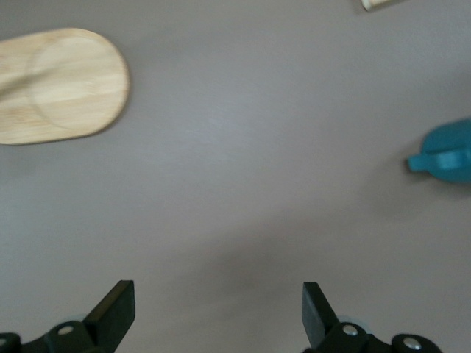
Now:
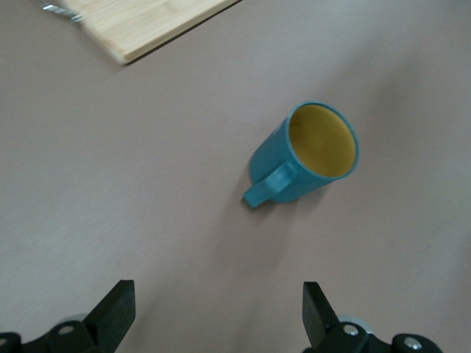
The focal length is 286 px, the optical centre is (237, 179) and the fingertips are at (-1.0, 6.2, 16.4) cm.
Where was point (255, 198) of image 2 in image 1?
[418, 165]
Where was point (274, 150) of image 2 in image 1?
[460, 133]
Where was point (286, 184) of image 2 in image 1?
[453, 166]
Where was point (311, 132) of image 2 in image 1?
out of view
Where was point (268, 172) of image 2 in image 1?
[440, 149]
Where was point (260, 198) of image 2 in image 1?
[423, 167]
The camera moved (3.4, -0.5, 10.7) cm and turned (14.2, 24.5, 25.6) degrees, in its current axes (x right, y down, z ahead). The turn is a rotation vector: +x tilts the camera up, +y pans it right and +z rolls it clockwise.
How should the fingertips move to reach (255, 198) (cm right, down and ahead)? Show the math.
Match in image 1: (418, 165)
Lens distortion: small, but there's too little parallax to triangulate reliably
Depth by eye ~ 28.8 cm
Right of the camera = (x - centre x) * depth / focal length = (255 - 237) * 28.8 / 286 = 1.8 cm
Down from the camera = (y - centre y) * depth / focal length = (198 - 179) * 28.8 / 286 = 1.9 cm
Offset = (right, down, depth) - fingertips = (1.8, 1.9, 28.8) - (-1.0, 6.2, 16.4) = (2.8, -4.3, 12.4) cm
If I closed now, would that point be between the fingertips? no
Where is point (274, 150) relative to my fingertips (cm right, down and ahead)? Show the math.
Match in image 1: (460, 133)
Lens distortion: small, but there's too little parallax to triangulate reliably
Depth by eye ~ 27.1 cm
Right of the camera = (x - centre x) * depth / focal length = (274 - 237) * 27.1 / 286 = 3.5 cm
Down from the camera = (y - centre y) * depth / focal length = (150 - 179) * 27.1 / 286 = -2.7 cm
Offset = (right, down, depth) - fingertips = (3.5, -2.7, 27.1) - (-1.0, 6.2, 16.4) = (4.5, -8.9, 10.7) cm
If I closed now, would that point be between the fingertips? no
